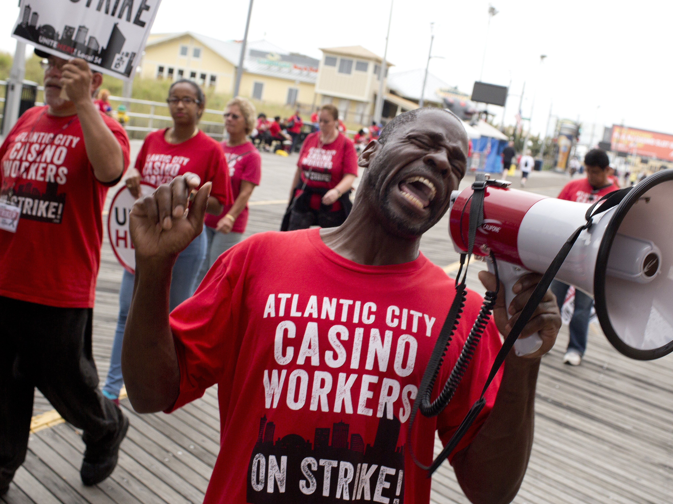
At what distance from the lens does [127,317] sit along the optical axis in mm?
1425

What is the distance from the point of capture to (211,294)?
156cm

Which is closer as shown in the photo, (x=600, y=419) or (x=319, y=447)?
(x=319, y=447)

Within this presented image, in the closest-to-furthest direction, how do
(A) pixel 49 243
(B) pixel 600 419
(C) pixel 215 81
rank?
(A) pixel 49 243
(B) pixel 600 419
(C) pixel 215 81

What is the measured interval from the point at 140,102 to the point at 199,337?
2483 centimetres

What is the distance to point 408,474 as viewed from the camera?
149 centimetres

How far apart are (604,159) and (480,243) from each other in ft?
15.5

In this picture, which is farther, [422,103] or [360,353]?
[422,103]

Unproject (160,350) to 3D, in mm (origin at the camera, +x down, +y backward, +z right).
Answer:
(196, -1434, -350)

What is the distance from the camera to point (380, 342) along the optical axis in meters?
1.48

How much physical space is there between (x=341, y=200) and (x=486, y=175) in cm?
514

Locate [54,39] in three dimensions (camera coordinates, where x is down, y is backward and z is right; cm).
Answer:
(-93, -319, -123)

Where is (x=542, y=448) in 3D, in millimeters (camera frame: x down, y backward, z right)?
(1253, -4510, 1317)

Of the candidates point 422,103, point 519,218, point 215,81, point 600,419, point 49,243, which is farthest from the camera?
point 215,81

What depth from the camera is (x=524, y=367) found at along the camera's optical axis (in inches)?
54.7

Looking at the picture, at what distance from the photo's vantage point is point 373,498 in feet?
4.80

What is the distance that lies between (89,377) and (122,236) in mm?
1372

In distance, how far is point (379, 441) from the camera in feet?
4.81

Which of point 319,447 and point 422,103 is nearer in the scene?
point 319,447

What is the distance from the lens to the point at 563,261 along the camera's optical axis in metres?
1.25

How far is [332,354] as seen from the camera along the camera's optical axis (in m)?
1.47

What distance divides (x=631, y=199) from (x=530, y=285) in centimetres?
30

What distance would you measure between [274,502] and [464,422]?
42 cm
